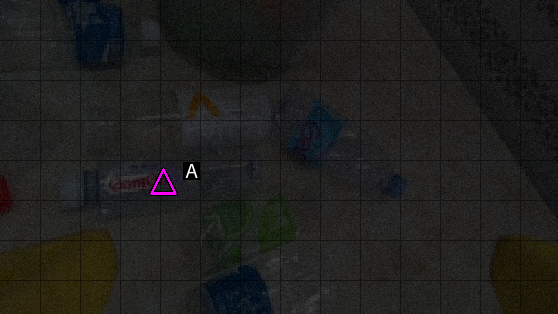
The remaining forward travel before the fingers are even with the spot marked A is 21 cm.
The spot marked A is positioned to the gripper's left.
